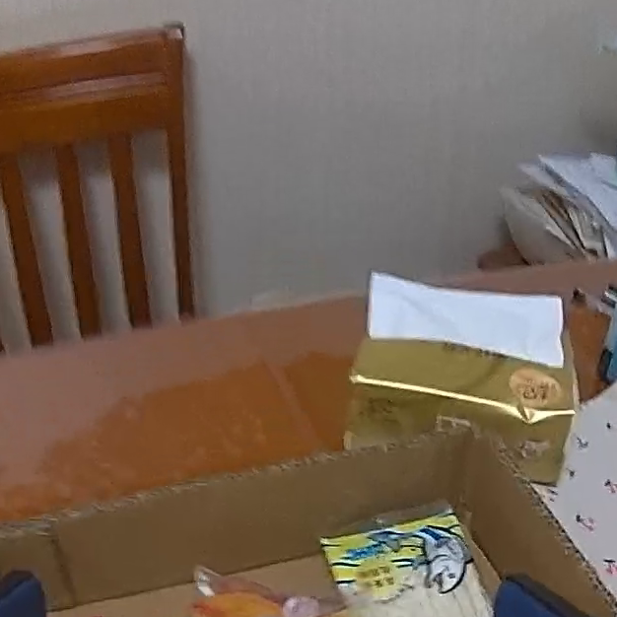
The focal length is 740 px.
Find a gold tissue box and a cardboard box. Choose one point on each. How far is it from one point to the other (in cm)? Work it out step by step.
Gold tissue box: at (406, 387), depth ≈ 41.0 cm
Cardboard box: at (121, 561), depth ≈ 33.8 cm
Difference in the image plane ≈ 17.0 cm
Depth difference = 41.0 - 33.8 = 7.2 cm
Total distance = √(difference in the image plane² + depth difference²) = √(17.0² + 7.2²) = 18.5 cm
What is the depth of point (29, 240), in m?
1.065
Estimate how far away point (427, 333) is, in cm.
44.7
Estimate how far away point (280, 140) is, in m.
1.176
